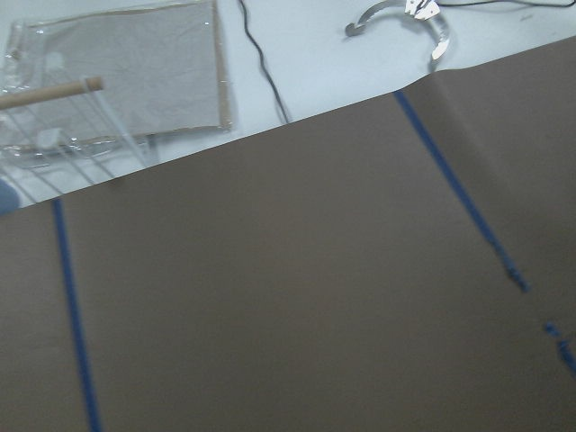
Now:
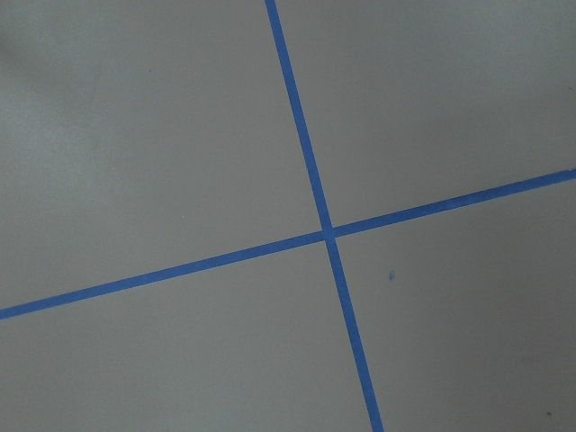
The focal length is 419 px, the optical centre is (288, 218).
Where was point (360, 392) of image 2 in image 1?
out of view
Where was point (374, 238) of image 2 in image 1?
out of view
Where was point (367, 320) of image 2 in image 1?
out of view
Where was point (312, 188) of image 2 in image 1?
out of view
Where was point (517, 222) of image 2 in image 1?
out of view
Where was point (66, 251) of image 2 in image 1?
out of view
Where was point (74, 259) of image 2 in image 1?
out of view
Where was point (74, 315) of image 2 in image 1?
out of view
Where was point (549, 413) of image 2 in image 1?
out of view
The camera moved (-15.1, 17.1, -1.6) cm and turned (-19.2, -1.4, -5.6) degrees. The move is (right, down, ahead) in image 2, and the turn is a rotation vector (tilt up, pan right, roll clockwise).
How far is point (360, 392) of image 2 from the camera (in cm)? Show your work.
In image 1: out of view, so can't triangulate
Depth ≈ 39.4 cm
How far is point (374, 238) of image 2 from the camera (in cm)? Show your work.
In image 1: out of view, so can't triangulate
Depth ≈ 40.4 cm
